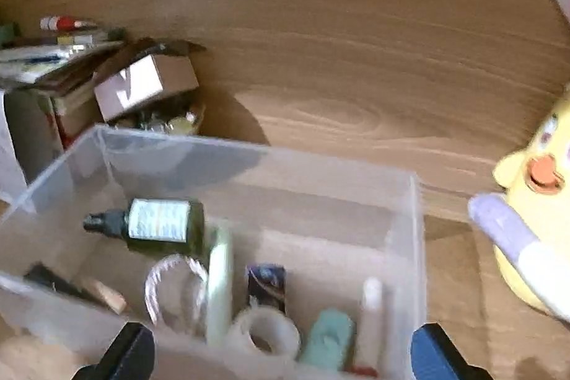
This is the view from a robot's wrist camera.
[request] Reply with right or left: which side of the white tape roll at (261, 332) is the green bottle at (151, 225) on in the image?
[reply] left
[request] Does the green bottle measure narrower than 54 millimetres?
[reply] Yes
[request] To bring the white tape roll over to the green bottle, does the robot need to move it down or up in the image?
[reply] up
